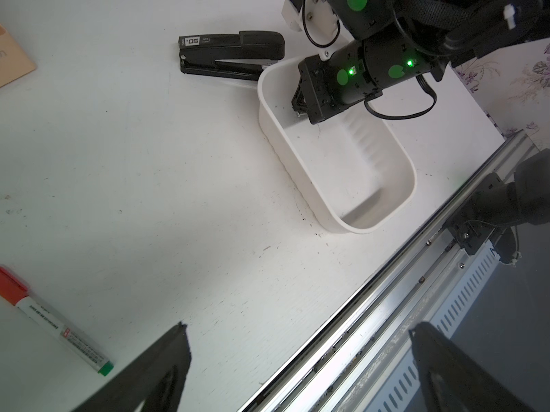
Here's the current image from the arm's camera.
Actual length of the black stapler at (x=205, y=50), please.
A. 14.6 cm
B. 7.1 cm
A
